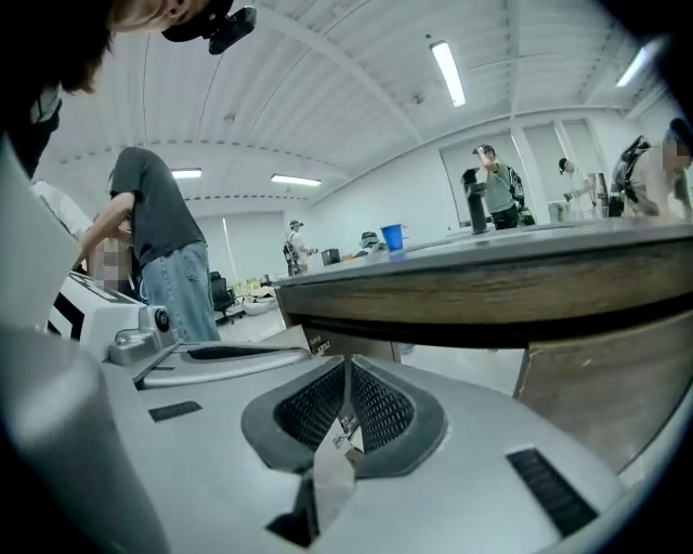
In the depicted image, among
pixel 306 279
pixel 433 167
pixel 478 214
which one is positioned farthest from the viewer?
pixel 433 167

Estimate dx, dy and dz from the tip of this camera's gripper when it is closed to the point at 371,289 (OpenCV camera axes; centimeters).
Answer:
(3.4, -3.9, 7.3)

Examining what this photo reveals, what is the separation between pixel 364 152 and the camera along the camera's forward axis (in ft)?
9.867

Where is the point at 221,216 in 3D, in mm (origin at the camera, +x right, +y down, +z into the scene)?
(-3186, -1517, 3413)

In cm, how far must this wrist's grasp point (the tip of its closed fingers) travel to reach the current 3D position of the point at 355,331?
12.0

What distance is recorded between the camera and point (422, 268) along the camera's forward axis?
140 millimetres

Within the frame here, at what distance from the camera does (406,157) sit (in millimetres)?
3030

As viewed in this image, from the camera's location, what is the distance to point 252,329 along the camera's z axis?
2492mm

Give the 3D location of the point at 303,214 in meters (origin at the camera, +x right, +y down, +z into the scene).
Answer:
(-1.407, -1.990, 4.971)

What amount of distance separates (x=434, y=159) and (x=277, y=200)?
4.156m

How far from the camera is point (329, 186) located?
4328 mm

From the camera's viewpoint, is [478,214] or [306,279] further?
[478,214]

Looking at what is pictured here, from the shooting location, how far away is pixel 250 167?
8.301 feet

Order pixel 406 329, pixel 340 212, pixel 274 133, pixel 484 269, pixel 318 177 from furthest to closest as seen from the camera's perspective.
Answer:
pixel 340 212 > pixel 318 177 > pixel 274 133 > pixel 406 329 > pixel 484 269

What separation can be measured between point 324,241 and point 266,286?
215.7 cm

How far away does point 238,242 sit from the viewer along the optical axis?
12.362ft

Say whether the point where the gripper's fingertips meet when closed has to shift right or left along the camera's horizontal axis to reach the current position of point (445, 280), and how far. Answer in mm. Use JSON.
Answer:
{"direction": "right", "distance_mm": 91}

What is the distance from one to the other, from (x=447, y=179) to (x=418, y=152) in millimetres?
870

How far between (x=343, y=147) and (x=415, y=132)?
53.87 inches

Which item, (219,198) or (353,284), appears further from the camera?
(219,198)

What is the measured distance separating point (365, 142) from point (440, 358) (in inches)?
142.36

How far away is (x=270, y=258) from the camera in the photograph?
439.6cm

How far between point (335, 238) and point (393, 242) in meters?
4.410

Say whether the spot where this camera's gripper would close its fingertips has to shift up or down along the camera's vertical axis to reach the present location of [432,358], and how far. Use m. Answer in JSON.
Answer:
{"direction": "down", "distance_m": 0.488}

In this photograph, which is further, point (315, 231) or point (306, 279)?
point (315, 231)

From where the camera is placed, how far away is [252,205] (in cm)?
382.4

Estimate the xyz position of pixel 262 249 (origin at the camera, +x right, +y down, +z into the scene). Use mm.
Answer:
(-2361, -765, 4227)
